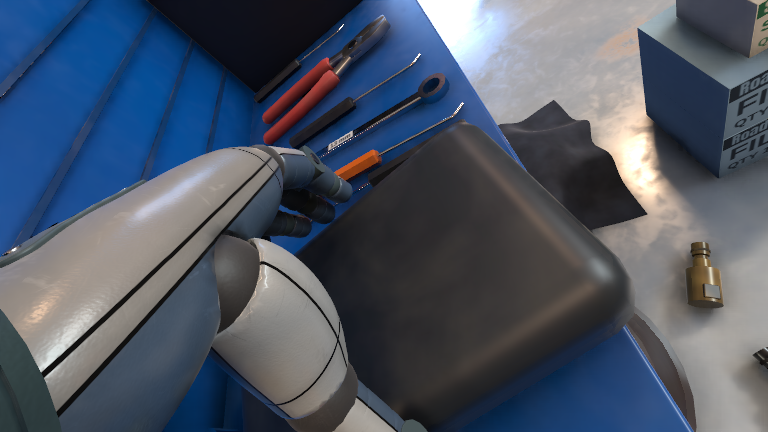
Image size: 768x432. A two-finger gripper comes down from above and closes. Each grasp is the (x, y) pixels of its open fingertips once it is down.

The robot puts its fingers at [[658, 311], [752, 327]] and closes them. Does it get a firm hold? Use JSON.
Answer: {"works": false, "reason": "slips"}

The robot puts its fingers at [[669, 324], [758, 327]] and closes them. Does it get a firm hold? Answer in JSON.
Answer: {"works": false, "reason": "misses"}

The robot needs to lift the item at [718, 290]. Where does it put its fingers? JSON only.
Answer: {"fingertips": [[673, 288], [734, 291]]}

